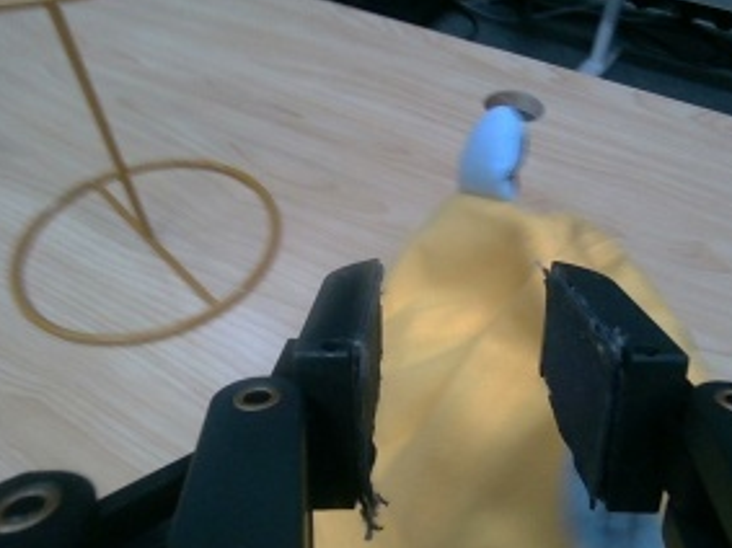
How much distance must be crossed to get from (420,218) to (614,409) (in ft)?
1.015

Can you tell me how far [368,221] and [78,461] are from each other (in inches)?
8.28

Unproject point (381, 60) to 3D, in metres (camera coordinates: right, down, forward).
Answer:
(0.015, -0.195, 0.517)

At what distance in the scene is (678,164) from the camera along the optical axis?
41.0 cm

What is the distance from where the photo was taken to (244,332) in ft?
1.039

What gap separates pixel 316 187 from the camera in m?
0.398

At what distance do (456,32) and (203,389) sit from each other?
185.1 cm

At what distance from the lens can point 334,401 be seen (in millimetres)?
73

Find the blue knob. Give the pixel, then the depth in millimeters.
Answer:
[495, 151], 186 millimeters

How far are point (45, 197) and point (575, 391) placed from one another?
1.329 feet

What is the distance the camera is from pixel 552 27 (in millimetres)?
1897

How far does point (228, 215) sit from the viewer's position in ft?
1.249

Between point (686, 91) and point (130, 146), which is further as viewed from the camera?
point (686, 91)

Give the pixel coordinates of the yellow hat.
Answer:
(469, 401)

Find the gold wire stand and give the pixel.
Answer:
[146, 246]

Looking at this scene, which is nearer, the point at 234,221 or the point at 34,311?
the point at 34,311

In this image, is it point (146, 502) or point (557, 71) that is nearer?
point (146, 502)

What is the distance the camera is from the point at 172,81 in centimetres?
49.7

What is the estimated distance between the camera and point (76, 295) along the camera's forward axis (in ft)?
1.106

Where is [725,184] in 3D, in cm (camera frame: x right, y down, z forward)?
(26.3, -6.6, 39.2)
